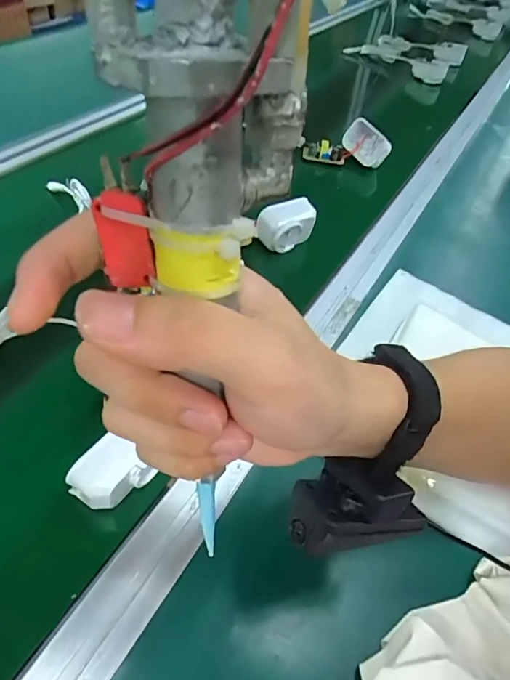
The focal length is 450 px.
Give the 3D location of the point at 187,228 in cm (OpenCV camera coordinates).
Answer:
(-1.8, -3.0, 12.1)

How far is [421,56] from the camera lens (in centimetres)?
101.4

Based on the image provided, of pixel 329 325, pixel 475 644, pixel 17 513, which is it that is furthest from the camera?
pixel 329 325

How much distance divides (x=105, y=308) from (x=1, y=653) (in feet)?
0.888

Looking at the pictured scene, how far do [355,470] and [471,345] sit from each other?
10.84 inches

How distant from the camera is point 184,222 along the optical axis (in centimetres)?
12.1

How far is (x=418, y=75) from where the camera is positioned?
1020 mm

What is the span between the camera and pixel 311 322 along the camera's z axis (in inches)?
17.73

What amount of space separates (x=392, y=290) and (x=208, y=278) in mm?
382

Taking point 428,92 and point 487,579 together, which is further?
point 428,92

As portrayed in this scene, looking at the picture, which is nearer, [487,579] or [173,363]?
[173,363]

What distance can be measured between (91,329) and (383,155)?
0.631 metres

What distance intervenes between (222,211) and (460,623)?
0.302 m

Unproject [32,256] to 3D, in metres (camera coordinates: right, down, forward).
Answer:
(-0.067, -0.025, 0.136)

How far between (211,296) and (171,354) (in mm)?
22

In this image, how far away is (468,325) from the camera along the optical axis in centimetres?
44.7

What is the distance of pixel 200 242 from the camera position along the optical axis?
0.405 ft

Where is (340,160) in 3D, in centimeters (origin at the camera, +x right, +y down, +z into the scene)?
(12.6, -26.6, 66.9)

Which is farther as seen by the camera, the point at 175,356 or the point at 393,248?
the point at 393,248

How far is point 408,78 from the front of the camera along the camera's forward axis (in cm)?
102.5

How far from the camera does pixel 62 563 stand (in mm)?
300

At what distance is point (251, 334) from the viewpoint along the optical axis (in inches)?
5.21

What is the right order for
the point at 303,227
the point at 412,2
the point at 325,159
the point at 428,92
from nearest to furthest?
the point at 303,227
the point at 325,159
the point at 428,92
the point at 412,2
